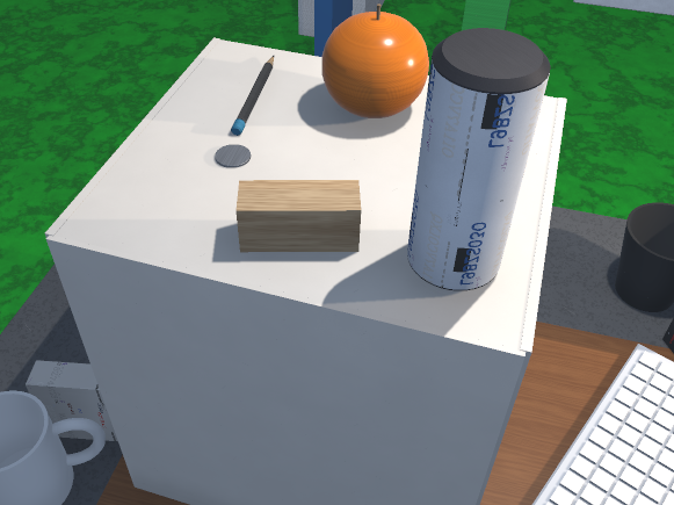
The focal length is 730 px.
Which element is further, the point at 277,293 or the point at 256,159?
the point at 256,159

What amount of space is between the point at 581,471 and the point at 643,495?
0.053m

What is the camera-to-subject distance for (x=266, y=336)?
42.8 cm

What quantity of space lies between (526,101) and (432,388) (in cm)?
17.5

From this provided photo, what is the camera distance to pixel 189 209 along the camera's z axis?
0.448m

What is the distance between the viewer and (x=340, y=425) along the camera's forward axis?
1.544 feet

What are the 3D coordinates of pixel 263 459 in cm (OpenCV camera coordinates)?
(-5.4, 15.1, 53.3)

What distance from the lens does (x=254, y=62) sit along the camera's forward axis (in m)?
0.574

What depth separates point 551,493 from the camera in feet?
2.068

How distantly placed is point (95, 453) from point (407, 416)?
32.4cm

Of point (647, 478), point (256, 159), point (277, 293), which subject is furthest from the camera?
point (647, 478)

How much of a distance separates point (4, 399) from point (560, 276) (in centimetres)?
58.9

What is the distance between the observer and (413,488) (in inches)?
19.58

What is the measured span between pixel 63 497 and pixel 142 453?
10.0 cm

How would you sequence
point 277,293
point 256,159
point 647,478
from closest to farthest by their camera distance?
point 277,293
point 256,159
point 647,478

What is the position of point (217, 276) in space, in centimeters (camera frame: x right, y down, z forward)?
(-6.7, 1.4, 40.8)

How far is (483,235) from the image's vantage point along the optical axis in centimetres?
37.1

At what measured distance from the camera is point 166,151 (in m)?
0.489

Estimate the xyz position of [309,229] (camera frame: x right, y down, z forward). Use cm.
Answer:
(-1.6, -1.3, 41.1)

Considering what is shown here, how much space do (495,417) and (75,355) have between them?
0.482 m

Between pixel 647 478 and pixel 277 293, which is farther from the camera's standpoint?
pixel 647 478

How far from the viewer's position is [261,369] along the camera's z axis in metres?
0.454
